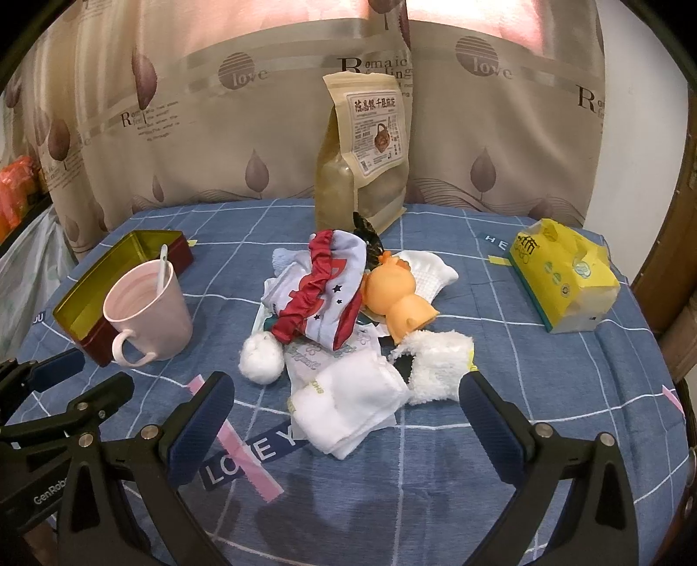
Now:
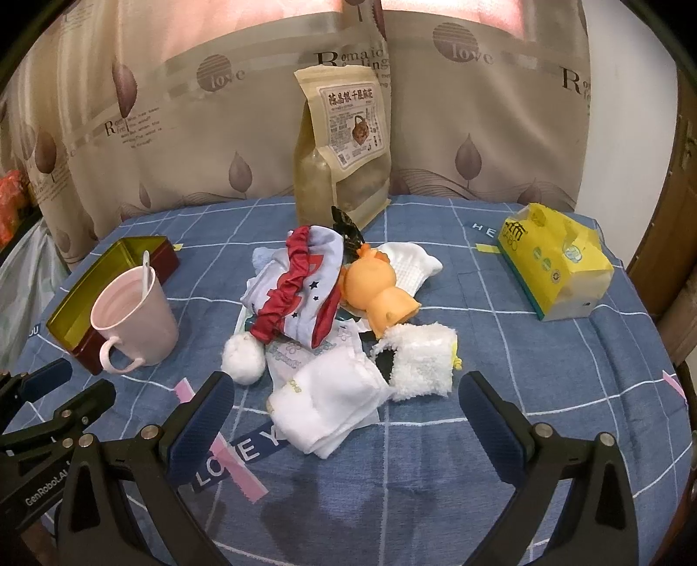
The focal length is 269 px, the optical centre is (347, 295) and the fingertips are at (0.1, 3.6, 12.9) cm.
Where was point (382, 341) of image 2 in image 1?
[400, 346]
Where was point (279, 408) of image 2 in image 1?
[301, 407]
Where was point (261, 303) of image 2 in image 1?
[283, 303]
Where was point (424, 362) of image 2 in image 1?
[443, 367]
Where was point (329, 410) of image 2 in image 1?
[351, 411]
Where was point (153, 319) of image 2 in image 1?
[171, 313]
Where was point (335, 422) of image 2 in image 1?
[356, 423]
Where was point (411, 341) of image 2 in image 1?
[431, 347]
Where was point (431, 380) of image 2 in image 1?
[447, 385]
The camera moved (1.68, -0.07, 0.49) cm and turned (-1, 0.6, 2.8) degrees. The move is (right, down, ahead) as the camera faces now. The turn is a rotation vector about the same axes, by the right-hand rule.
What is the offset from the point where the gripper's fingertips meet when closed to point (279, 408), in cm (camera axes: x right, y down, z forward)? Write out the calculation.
In image 1: (301, 407)
Lens distortion: too large to triangulate
Depth by eye ~ 16.7 cm
Right of the camera ~ -4.6 cm
Down from the camera ~ 7.6 cm
From the fingertips = (right, down, depth) - fingertips = (-4.6, 7.6, 16.7) - (0.1, 3.6, 12.9) = (-4.7, 4.0, 3.8) cm
Is that point where the fingertips would close? no
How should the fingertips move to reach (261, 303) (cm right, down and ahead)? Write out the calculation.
In image 1: (283, 303)
Lens distortion: too large to triangulate
Depth by eye ~ 23.0 cm
Right of the camera ~ -7.6 cm
Down from the camera ~ 0.7 cm
From the fingertips = (right, down, depth) - fingertips = (-7.6, 0.7, 23.0) - (0.1, 3.6, 12.9) = (-7.7, -2.9, 10.1) cm
Is that point where the fingertips would close? no
